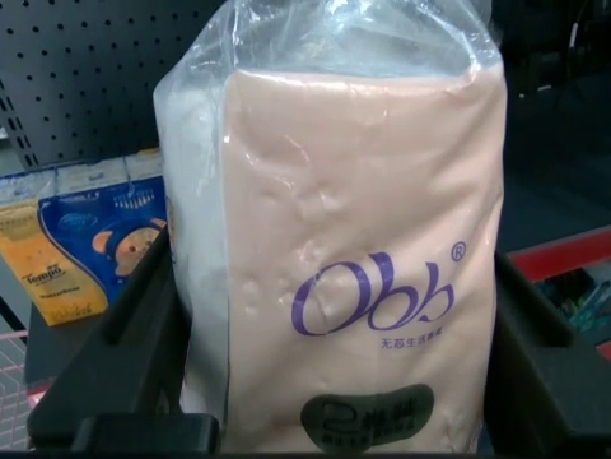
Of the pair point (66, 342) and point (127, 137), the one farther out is point (127, 137).
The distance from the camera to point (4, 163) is 213 centimetres.
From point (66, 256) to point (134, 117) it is 27 centimetres.
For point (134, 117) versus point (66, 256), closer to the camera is point (66, 256).
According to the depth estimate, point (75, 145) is 53 centimetres from the camera.
